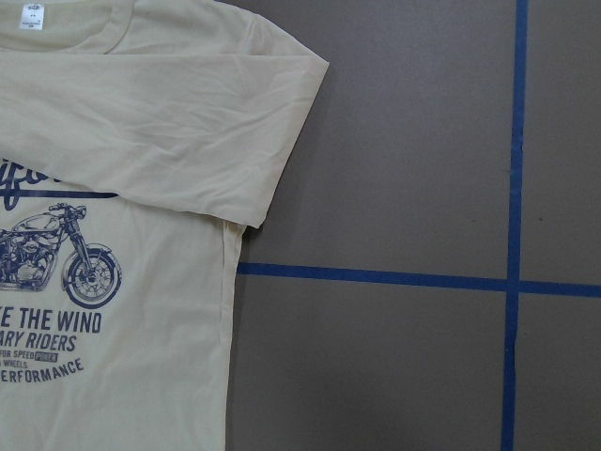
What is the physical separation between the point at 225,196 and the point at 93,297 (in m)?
0.143

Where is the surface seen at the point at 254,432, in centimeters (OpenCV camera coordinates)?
(-3.9, 17.1, 35.6)

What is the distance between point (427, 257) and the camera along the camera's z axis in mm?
363

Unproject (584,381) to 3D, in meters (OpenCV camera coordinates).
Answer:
(0.228, 0.127, 0.349)

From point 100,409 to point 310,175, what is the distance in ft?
0.861

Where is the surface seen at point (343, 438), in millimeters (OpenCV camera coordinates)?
(34, 174, 353)

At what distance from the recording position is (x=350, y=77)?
14.94 inches

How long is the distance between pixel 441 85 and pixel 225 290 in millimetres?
254

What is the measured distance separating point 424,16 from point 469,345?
0.285 meters

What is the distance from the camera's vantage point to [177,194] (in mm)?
365

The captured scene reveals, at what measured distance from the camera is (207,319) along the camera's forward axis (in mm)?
360

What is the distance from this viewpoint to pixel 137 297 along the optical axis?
1.198 ft

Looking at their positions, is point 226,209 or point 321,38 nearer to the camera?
point 226,209

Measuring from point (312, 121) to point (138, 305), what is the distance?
21.5 cm

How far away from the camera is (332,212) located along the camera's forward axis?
1.213 feet

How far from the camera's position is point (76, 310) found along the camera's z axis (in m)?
0.370

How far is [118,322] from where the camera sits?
14.34 inches

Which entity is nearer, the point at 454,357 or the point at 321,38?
the point at 454,357

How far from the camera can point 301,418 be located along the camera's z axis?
35.6cm
